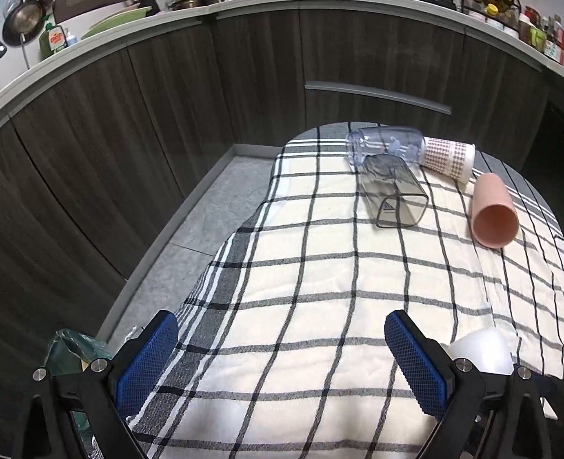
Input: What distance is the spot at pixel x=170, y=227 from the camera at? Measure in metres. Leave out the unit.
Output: 0.926
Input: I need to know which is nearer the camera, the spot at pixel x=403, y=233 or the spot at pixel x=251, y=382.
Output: spot at pixel x=251, y=382
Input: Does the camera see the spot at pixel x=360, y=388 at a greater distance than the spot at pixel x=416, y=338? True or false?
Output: True.
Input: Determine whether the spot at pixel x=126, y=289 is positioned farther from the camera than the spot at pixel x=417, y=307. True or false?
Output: True.
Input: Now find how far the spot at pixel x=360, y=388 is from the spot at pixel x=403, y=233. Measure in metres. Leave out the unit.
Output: 0.194
